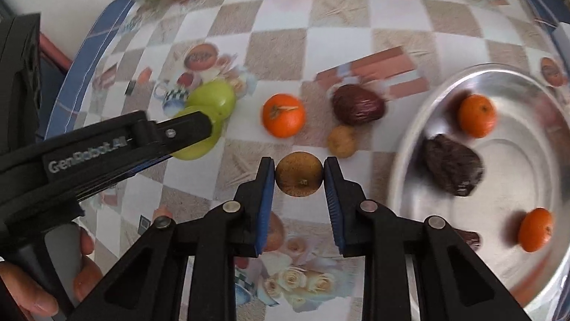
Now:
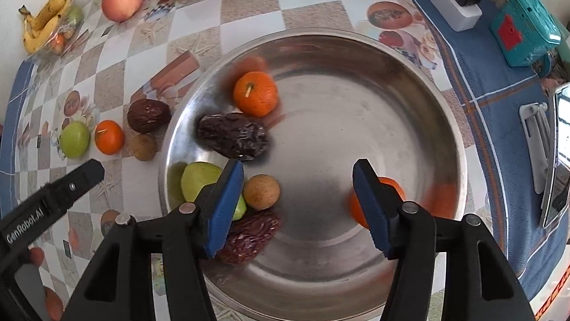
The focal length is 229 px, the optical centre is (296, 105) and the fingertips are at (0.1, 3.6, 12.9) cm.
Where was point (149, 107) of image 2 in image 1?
[364, 98]
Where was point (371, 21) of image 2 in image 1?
[542, 73]
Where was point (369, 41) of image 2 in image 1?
[551, 96]
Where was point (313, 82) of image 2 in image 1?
[507, 118]
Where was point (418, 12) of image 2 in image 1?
[566, 75]
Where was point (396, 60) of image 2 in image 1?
[564, 119]
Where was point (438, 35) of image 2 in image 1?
out of view
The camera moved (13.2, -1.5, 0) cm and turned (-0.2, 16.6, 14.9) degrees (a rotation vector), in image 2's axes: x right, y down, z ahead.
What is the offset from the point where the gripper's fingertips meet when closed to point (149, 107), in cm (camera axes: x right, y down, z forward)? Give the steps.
Same point in image 1: (364, 98)
Lens distortion: too large to triangulate
Estimated depth ≈ 17.0 cm
Right of the camera ≈ -12.8 cm
Down from the camera ≈ 0.2 cm
From the fingertips = (right, down, depth) − fingertips = (-12.8, 0.2, 17.0) − (0.1, 3.6, 12.9) = (-12.9, -3.4, 4.1) cm
Between the fingers? no
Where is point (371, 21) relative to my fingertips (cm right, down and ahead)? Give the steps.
Same point in image 1: (542, 73)
Lens distortion: too large to triangulate
Estimated depth ≈ 20.8 cm
Right of the camera ≈ 7.4 cm
Down from the camera ≈ -8.3 cm
From the fingertips = (right, down, depth) − fingertips = (7.4, -8.3, 20.8) − (0.1, 3.6, 12.9) = (7.3, -11.9, 7.9) cm
Between the fingers? no
